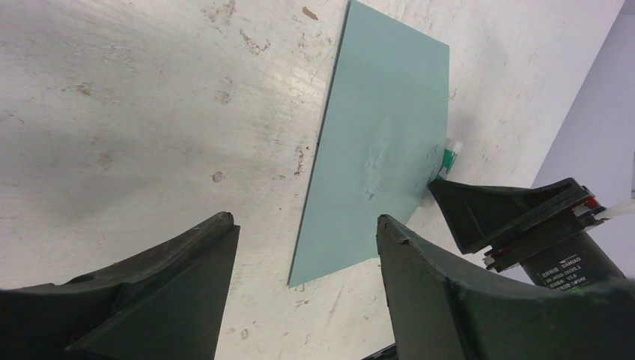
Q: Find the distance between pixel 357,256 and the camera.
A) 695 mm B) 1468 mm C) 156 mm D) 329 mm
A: D
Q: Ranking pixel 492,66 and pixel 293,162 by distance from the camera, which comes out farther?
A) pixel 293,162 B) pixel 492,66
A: B
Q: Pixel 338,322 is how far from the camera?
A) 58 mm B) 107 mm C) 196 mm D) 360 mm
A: D
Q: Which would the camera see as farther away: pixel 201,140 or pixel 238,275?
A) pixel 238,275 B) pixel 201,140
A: A
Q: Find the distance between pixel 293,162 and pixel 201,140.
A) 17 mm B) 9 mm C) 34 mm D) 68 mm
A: D
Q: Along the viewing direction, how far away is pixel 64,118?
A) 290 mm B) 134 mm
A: B
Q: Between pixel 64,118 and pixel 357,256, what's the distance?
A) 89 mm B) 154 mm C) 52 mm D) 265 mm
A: D
